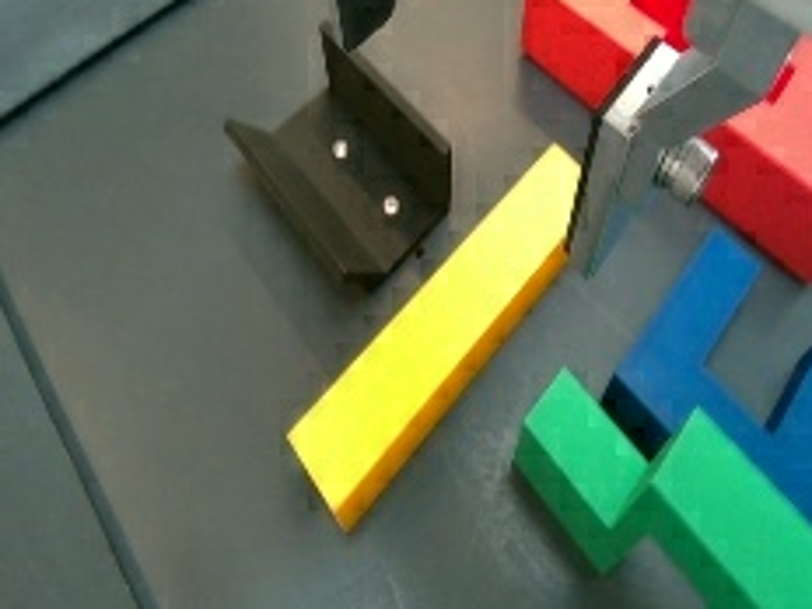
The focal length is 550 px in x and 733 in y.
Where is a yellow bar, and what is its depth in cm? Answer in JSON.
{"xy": [362, 432], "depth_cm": 25.9}
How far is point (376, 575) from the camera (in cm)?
26.6
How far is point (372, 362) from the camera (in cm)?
27.4
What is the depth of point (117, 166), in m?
0.38
